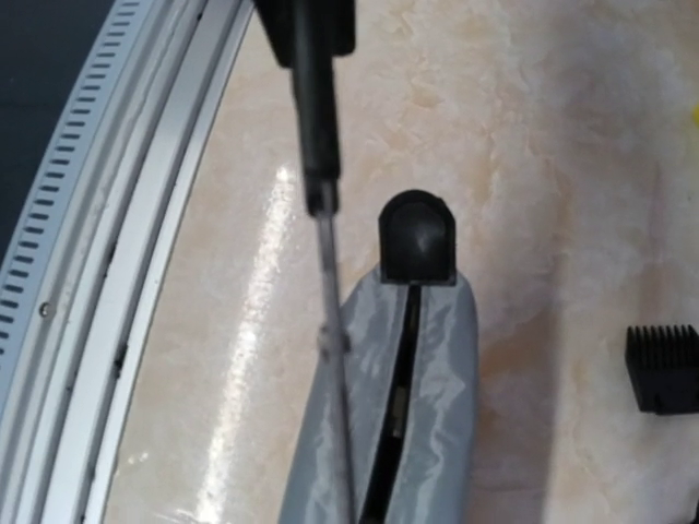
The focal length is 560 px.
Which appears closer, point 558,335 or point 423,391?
point 423,391

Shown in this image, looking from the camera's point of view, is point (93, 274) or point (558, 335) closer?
point (558, 335)

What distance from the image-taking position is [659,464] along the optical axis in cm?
26.8

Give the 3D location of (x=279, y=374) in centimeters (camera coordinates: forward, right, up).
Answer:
(31.1, -3.7, -6.4)

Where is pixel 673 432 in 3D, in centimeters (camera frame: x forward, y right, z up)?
(27.2, 18.0, -9.3)

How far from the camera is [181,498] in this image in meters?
0.294

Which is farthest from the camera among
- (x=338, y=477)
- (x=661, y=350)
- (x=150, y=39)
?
(x=150, y=39)

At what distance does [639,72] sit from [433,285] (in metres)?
0.258

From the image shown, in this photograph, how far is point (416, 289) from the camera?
8.53 inches

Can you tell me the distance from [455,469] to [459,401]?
0.026m

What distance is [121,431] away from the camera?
311 mm

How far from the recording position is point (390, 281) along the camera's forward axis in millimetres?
221

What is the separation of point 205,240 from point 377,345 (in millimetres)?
169

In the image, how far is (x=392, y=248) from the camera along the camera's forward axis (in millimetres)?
217

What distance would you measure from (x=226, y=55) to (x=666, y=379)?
0.360 m

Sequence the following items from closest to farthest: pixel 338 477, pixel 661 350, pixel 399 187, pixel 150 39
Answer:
1. pixel 338 477
2. pixel 661 350
3. pixel 399 187
4. pixel 150 39

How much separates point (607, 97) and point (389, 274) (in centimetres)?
23.2

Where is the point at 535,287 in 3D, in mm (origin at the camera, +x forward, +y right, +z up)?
(309, 109, -14)

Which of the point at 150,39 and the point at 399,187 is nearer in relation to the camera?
the point at 399,187

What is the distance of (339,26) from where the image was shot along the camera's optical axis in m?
0.120

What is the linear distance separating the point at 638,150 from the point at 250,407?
0.287 m

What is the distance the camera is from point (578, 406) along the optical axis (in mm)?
284

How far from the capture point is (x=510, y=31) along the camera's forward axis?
1.219 ft
